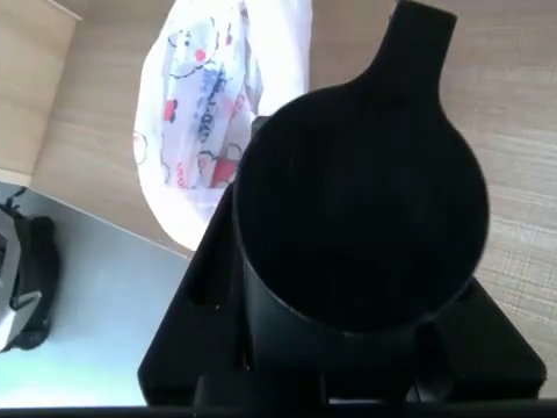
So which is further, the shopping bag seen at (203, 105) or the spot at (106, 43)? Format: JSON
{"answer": "spot at (106, 43)"}
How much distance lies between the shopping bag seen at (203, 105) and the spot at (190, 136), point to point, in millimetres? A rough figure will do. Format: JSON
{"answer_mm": 44}
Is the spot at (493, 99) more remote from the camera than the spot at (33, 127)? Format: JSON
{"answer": false}
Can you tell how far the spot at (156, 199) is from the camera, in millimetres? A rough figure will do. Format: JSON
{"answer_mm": 414}
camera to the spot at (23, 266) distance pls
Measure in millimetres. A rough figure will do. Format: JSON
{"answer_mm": 1675}
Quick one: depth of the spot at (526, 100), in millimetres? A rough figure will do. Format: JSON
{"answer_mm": 314}
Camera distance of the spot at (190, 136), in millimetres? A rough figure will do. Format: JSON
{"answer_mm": 486}
